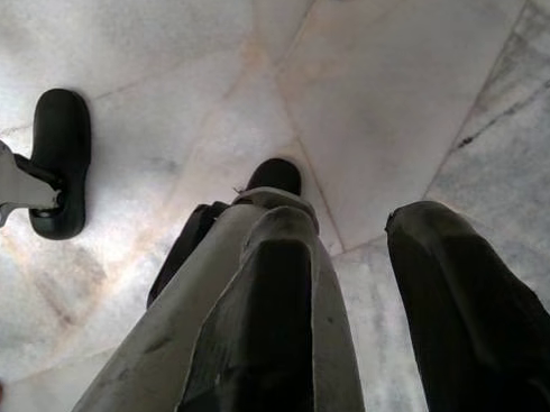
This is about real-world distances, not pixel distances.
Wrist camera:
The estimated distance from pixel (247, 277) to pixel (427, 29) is 59 cm.
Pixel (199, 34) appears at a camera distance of 57 cm.
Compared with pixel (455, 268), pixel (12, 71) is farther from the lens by 51 cm.
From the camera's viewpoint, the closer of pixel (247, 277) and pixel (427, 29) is pixel (247, 277).
